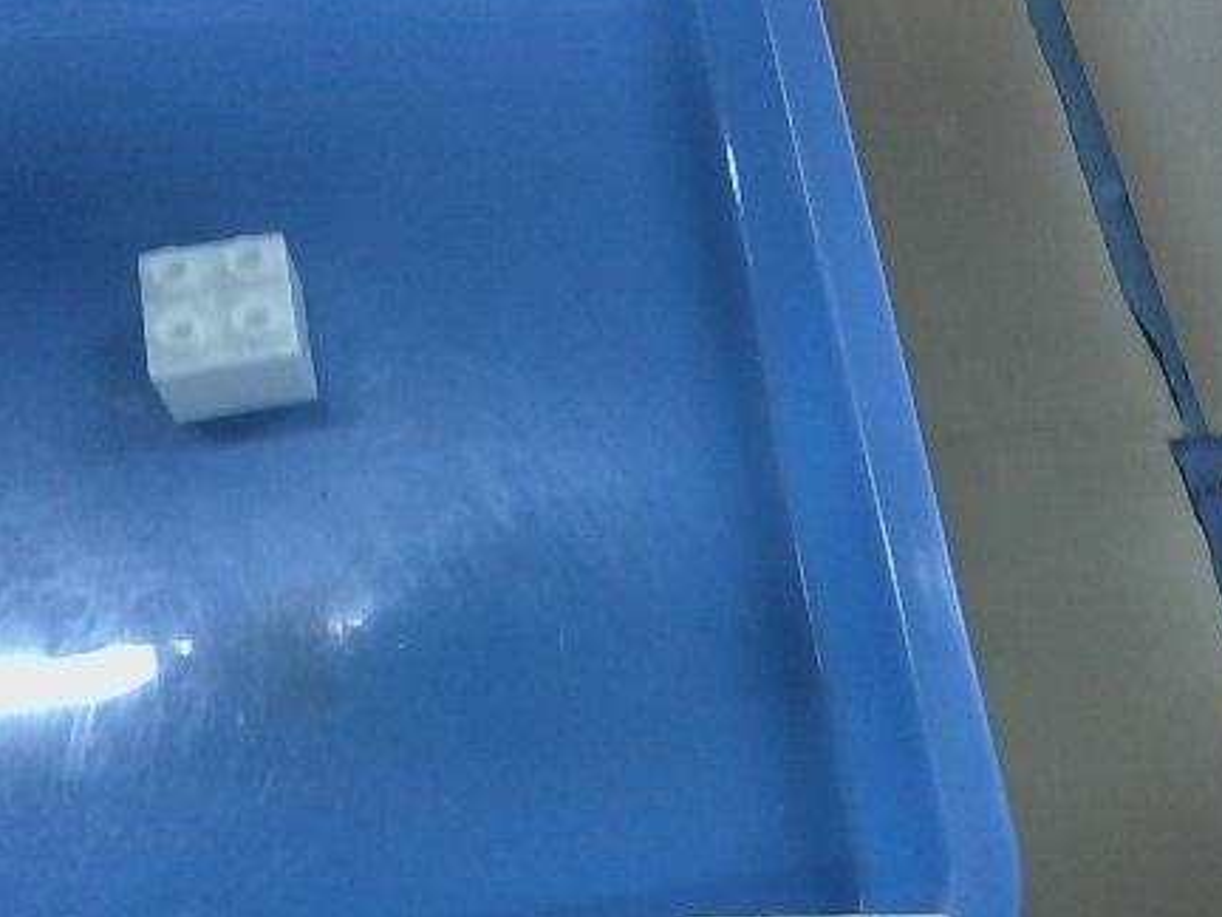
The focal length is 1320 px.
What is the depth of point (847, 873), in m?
0.267
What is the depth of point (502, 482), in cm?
29.8
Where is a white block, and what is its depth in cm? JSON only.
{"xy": [227, 352], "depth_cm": 28.4}
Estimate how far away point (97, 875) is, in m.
0.259
